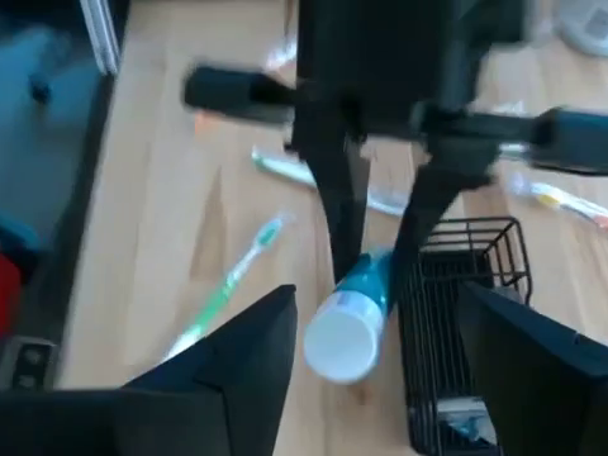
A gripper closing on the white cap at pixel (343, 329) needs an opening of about 2 centimetres.
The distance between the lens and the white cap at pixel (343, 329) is 12 centimetres.
